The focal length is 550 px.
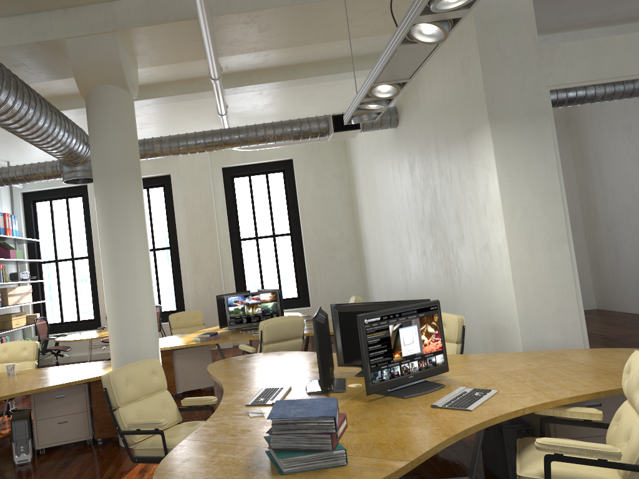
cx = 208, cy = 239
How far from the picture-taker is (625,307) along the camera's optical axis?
34.9 ft

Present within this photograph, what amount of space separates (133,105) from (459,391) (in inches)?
165

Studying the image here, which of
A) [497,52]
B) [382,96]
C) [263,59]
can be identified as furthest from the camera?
[263,59]

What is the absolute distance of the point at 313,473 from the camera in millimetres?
2430

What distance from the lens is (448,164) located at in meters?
6.26

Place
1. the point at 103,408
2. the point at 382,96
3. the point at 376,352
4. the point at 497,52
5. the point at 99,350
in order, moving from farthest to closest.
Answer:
the point at 99,350 > the point at 103,408 > the point at 497,52 > the point at 382,96 > the point at 376,352

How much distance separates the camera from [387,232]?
30.8ft

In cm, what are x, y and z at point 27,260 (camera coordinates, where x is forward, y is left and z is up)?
(1140, 375, -43)

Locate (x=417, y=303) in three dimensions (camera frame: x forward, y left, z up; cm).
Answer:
(408, -154, -47)

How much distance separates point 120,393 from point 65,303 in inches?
573

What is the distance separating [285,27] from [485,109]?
2.15 m

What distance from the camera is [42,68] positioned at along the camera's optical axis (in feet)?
20.4

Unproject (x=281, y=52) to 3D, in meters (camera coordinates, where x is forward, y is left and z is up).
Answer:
(7.30, -0.96, 2.47)

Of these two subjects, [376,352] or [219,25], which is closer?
[376,352]

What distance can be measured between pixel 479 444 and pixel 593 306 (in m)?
9.86

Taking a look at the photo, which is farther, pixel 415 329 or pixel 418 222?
pixel 418 222

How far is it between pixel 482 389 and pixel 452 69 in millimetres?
3745

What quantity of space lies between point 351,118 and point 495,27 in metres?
1.69

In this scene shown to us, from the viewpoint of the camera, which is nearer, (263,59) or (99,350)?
(263,59)

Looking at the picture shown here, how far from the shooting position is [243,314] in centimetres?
816

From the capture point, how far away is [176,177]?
12.4 m

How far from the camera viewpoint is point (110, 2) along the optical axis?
18.0ft

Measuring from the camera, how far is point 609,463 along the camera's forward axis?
2.53 m
